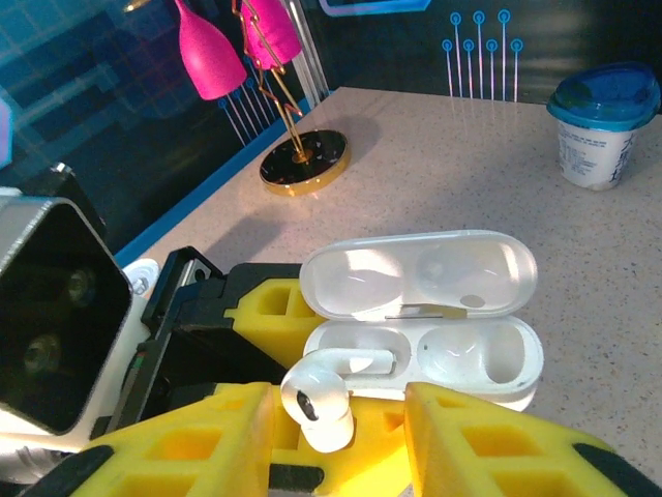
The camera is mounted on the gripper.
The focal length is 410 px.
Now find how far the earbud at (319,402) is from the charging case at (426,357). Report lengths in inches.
1.2
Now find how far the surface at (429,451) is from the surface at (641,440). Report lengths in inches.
12.4
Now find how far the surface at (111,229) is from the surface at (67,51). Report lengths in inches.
10.7
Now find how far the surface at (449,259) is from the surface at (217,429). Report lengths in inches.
2.7
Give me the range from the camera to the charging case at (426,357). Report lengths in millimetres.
105
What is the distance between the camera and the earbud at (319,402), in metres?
0.094
